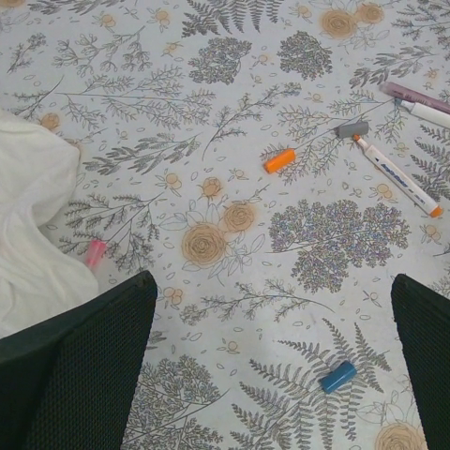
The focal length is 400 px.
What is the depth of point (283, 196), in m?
0.382
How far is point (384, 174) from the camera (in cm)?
39.6
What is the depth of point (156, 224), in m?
0.367
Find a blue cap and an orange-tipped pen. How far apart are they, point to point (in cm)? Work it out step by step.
Blue cap: pixel (337, 377), depth ≈ 33.0 cm
Orange-tipped pen: pixel (396, 175), depth ≈ 38.8 cm
Gap across the image ≈ 18.5 cm
Depth gap = 38.8 - 33.0 = 5.8 cm
Total distance = sqrt(gap across the image^2 + depth gap^2) = sqrt(18.5^2 + 5.8^2) = 19.4 cm
